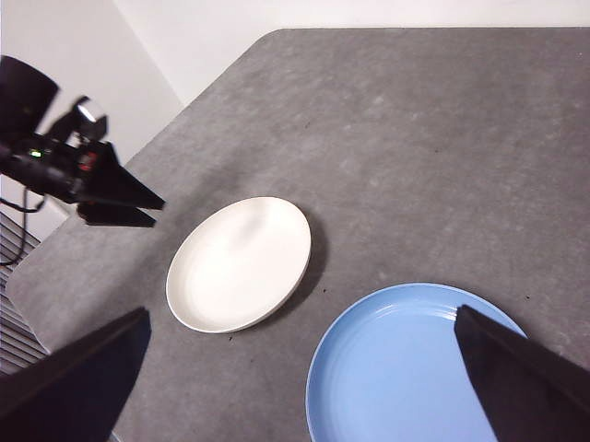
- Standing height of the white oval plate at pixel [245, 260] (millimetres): 18
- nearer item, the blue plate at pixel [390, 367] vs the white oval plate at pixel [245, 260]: blue plate
